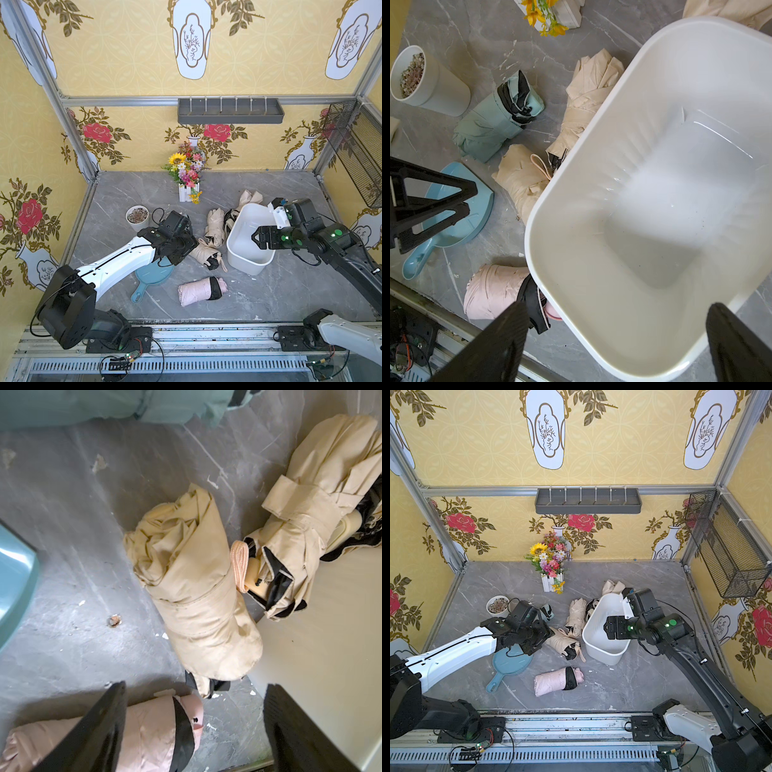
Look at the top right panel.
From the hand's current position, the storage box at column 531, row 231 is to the left.
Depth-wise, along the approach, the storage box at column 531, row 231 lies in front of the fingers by 3.7 in.
